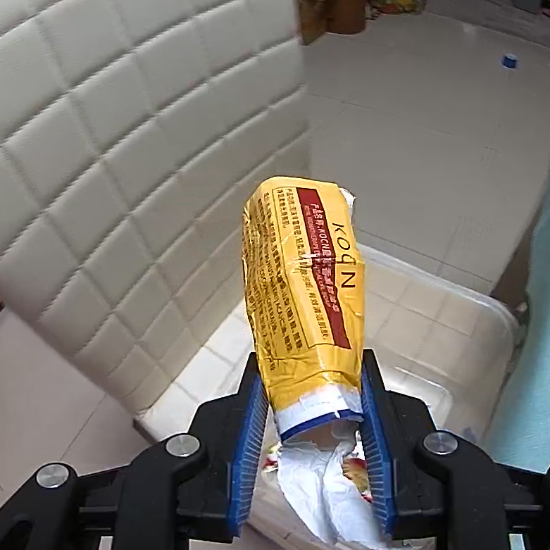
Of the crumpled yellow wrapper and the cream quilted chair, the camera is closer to the crumpled yellow wrapper.
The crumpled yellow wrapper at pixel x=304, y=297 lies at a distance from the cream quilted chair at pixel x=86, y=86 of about 25.9 cm.
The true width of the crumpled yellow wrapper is 3.1 cm.
